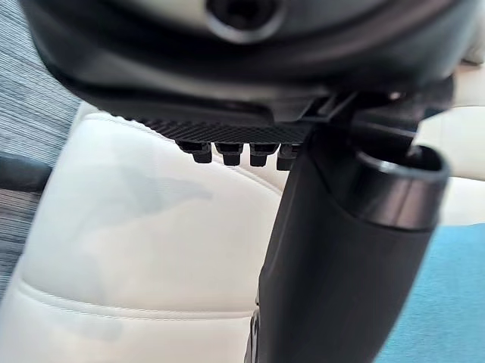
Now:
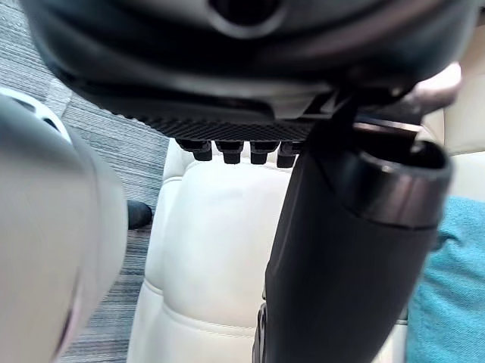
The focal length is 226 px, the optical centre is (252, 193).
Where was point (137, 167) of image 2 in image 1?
[45, 122]
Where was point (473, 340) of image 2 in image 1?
hidden
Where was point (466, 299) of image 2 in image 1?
hidden
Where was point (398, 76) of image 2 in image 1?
on the gripper
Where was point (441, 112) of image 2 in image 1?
hidden
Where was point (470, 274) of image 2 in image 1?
hidden
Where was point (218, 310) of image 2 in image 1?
[71, 281]
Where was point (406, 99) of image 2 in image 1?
moved
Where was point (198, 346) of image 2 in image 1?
[41, 318]
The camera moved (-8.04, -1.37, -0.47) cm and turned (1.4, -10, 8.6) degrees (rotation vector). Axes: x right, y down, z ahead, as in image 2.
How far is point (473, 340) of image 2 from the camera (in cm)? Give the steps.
Match in image 1: hidden, so can't triangulate
Depth by eye: about 27.6 cm
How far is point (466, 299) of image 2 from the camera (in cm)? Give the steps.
Match in image 1: hidden, so can't triangulate
Depth by eye: about 28.7 cm
